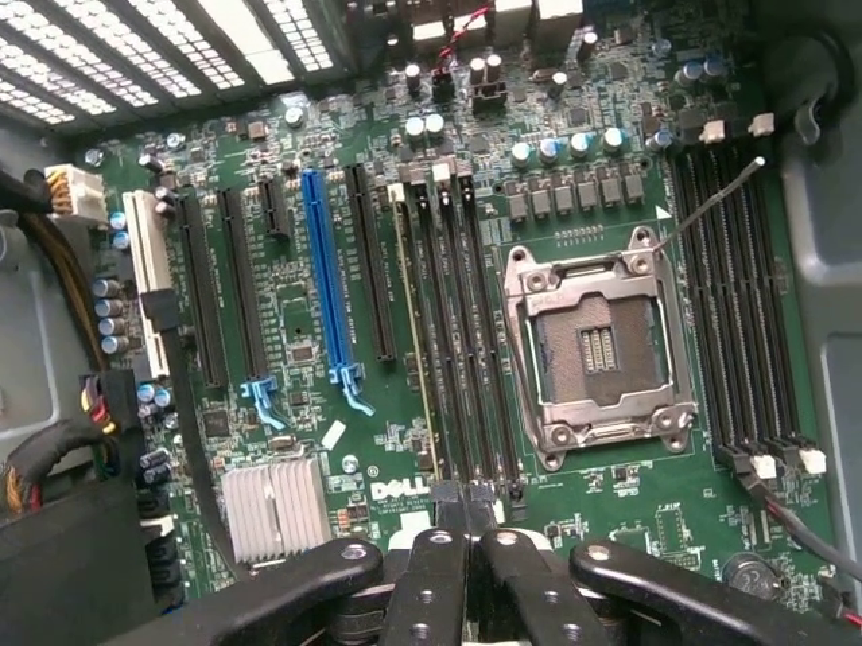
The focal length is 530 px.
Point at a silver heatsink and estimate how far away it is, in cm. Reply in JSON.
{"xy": [274, 501], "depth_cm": 24.4}
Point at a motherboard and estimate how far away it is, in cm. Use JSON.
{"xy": [602, 349], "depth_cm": 23.9}
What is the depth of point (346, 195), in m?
0.247
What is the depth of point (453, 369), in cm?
24.0
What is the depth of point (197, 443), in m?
0.249
